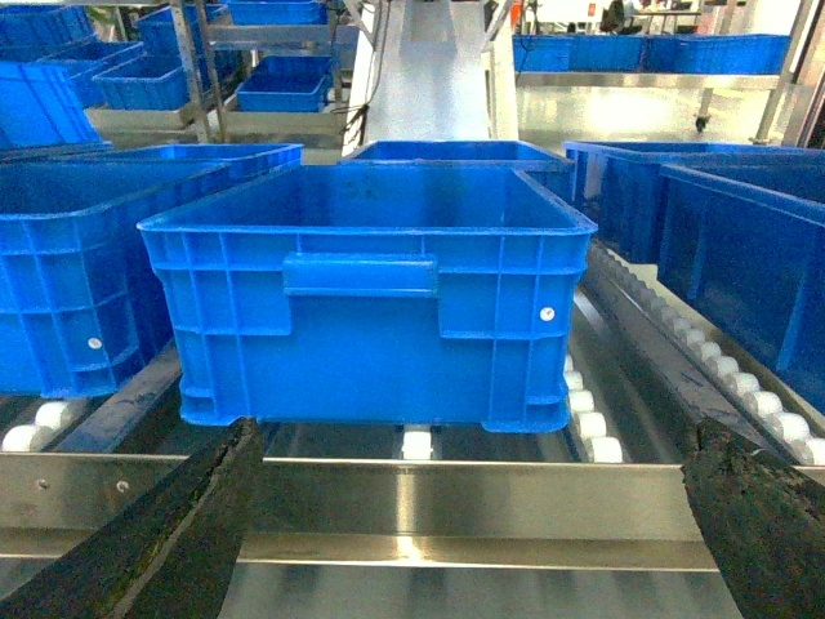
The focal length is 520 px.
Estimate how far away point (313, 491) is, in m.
0.356
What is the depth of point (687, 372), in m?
0.491
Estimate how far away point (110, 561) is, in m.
0.065
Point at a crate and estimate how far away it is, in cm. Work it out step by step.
Position in the image: (356, 293)
Endpoints: (165, 291), (571, 301)
Size in the image = sqrt((571 - 165)**2 + (301 - 291)**2) = 406 px
Actual size ~ 29.1 cm
Depth = focal length * actual size / size in the image = 520 * 29.1 / 406 = 37.3 cm
